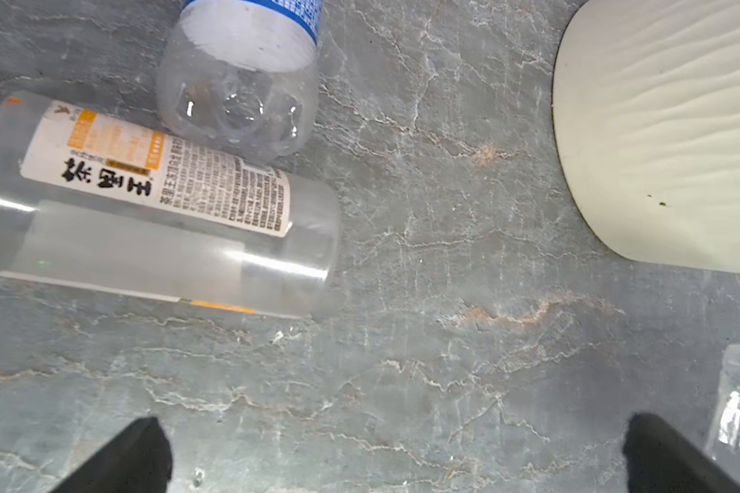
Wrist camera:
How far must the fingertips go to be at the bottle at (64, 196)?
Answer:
0.120 meters
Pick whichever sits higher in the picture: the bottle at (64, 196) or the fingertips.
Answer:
the bottle at (64, 196)
